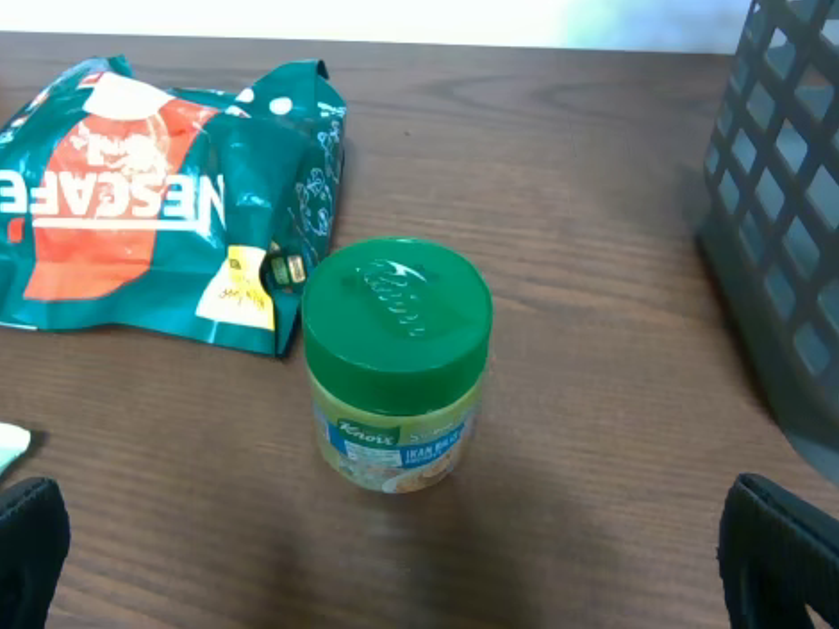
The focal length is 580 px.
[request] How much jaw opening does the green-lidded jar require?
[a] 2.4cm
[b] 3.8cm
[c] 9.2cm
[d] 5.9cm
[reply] d
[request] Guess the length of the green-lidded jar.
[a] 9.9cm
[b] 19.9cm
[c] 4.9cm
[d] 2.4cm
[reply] a
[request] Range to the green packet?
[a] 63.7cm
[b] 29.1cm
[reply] b
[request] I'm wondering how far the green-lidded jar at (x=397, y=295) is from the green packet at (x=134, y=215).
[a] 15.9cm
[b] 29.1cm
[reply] a
